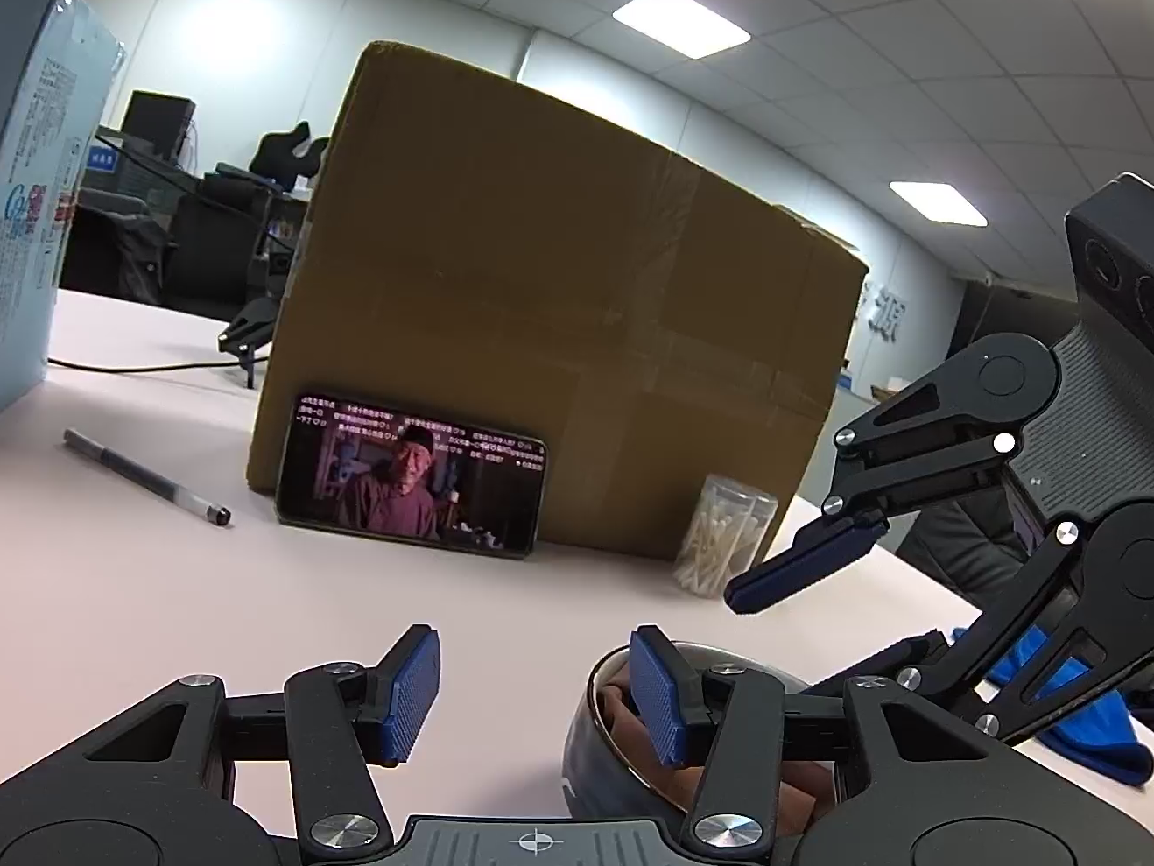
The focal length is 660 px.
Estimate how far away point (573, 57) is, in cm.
362.1
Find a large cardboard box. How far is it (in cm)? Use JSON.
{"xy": [510, 262], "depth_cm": 37.8}
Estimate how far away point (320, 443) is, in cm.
35.8
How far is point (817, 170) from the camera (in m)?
4.385
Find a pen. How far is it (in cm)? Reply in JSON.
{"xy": [126, 467], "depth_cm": 32.9}
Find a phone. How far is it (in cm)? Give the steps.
Position in the image: (360, 467)
Edge pixels: (401, 540), (422, 414)
Size in the image = √((422 − 401)² + (540 − 414)²) = 128 px
Actual size ≈ 7.6 cm
Depth = focal length × actual size ÷ size in the image = 660 × 7.6 ÷ 128 = 39.2 cm
